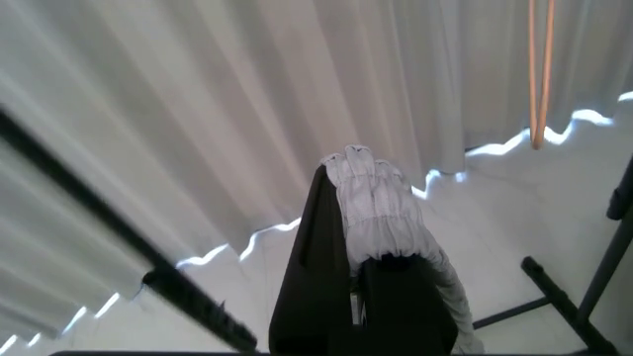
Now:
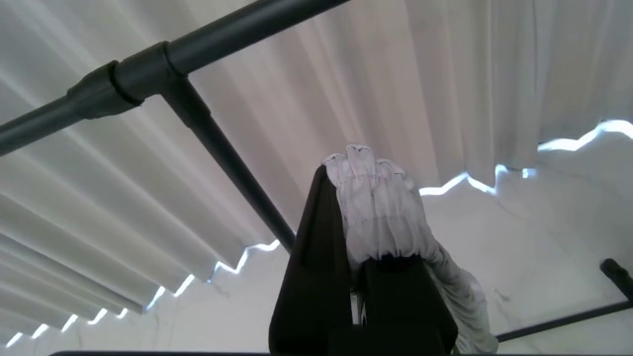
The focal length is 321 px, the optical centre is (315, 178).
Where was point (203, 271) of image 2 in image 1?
[129, 289]
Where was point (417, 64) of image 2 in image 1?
[335, 64]
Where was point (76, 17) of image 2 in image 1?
out of view
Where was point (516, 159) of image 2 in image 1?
[445, 164]
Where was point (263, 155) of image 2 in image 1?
[185, 158]
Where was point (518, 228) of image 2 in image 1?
[448, 231]
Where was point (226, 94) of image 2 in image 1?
[136, 91]
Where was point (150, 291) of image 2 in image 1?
[69, 313]
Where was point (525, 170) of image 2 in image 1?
[459, 174]
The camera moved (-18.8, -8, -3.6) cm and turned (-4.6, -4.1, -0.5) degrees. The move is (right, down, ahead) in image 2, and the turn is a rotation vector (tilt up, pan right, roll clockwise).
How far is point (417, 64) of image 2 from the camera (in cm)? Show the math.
Match in image 1: (335, 64)
Lens distortion: small
Corrected for the turn = (335, 64) rotated by (4.6, 4.1, 0.5) degrees = (360, 33)
Parallax in x = 360 - 417 = -57 px
Pixels from centre = 360 - 315 = 45 px
Depth = (focal length * move right - pixels from centre * move ahead) / parallax = (321 * (-18.8) - 45 * (-3.6)) / (-57) = (-6034.8 - (-162)) / (-57) = -5872.8 / (-57) = 103.0 cm
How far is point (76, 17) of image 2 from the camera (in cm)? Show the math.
Match in image 1: out of view, so can't triangulate
Depth by eye ~ 78.4 cm
